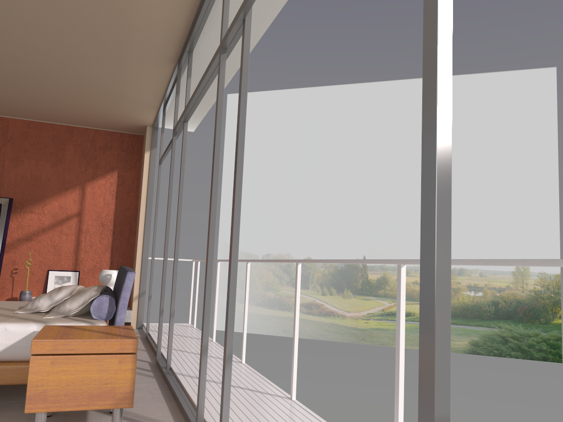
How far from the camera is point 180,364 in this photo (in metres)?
4.56

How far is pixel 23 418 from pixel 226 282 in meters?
22.5

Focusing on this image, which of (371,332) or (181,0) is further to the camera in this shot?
(371,332)

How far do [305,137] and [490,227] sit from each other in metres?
9.79

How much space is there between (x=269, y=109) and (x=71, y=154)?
1876 centimetres

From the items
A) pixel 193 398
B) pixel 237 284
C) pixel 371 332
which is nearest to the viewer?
pixel 193 398

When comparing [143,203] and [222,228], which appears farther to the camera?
[222,228]

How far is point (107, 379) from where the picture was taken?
2.77 meters

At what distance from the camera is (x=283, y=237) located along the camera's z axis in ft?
81.0

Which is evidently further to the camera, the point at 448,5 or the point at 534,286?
the point at 534,286

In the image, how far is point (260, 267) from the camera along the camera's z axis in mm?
24887

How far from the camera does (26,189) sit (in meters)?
7.57

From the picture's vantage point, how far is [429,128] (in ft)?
3.20

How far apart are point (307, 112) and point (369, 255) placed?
7.98 m

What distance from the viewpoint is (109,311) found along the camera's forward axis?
365cm

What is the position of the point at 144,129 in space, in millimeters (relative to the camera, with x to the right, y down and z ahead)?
(-2229, -1332, 7954)

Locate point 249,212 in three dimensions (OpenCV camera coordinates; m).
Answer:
(-1.68, 0.07, 25.49)

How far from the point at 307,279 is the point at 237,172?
71.4 feet

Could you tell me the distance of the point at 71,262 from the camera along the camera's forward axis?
7.70 metres

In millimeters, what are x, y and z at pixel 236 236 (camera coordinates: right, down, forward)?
(-235, 131, 2558)

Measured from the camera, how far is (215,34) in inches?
180

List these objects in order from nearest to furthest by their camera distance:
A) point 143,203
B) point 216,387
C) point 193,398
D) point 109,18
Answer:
point 193,398 → point 216,387 → point 109,18 → point 143,203

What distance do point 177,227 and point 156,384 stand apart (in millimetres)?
1396
